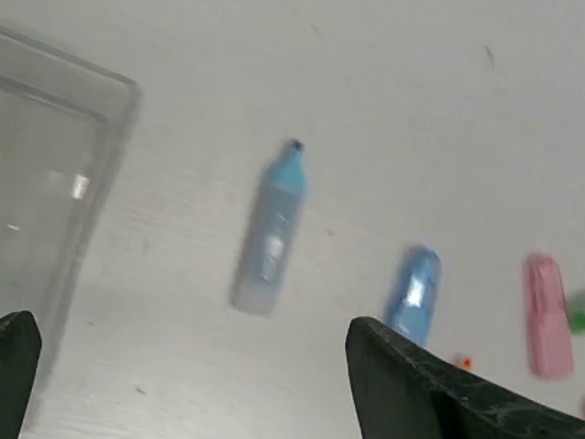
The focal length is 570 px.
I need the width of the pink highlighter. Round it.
1 inch.
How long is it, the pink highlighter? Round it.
3 inches.
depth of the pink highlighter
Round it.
15 inches.
